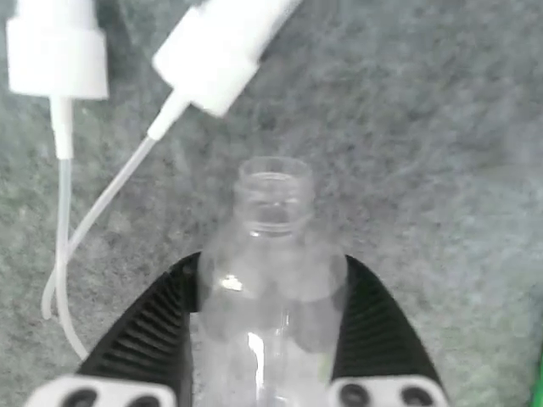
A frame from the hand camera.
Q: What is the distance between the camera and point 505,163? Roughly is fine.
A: 127 mm
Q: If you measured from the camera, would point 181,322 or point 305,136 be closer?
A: Point 181,322
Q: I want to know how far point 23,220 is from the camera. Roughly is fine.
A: 135 mm
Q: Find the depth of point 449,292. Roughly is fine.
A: 148 mm
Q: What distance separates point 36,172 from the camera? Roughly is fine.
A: 128 mm
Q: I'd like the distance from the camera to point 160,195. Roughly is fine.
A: 131 mm
